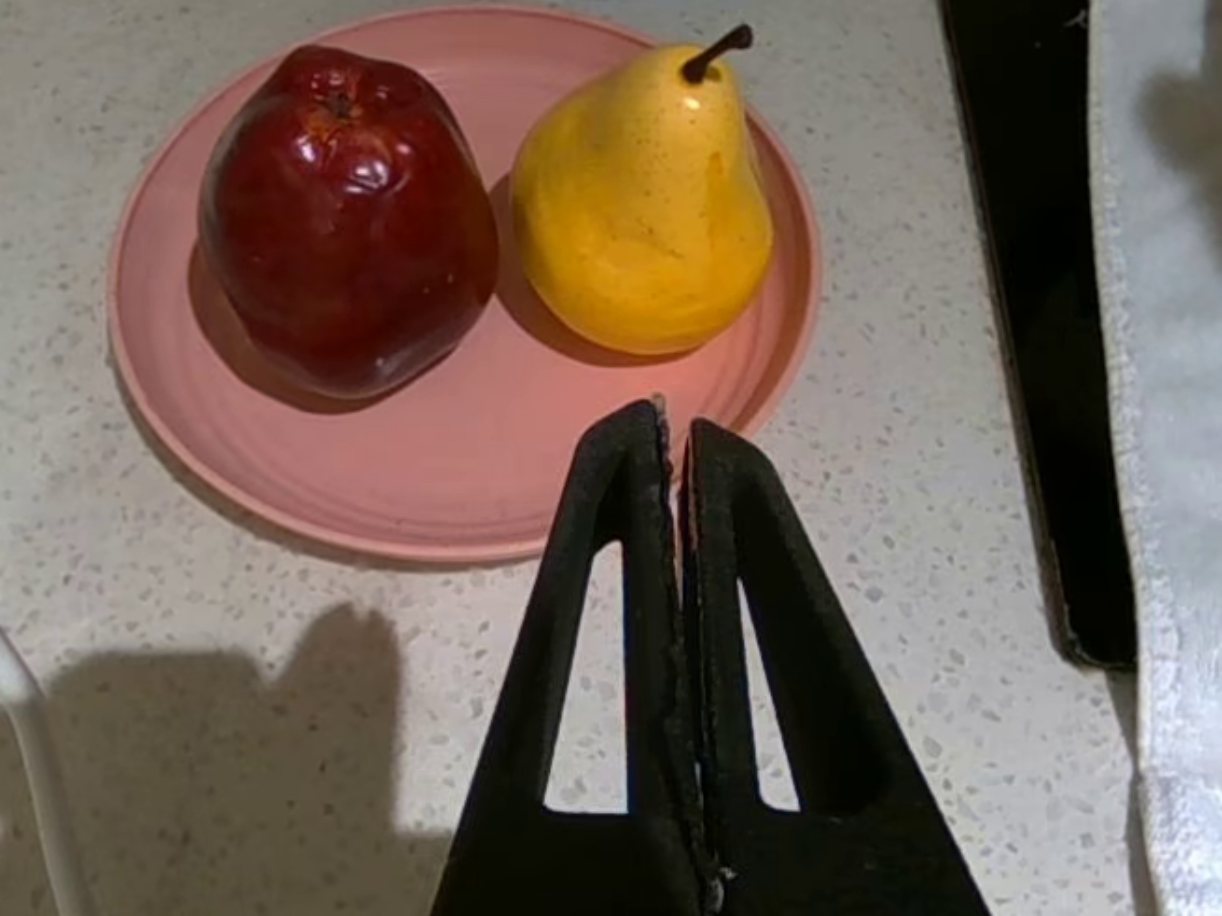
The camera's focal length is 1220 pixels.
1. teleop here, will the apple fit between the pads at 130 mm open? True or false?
true
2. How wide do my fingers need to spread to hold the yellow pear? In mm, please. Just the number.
61
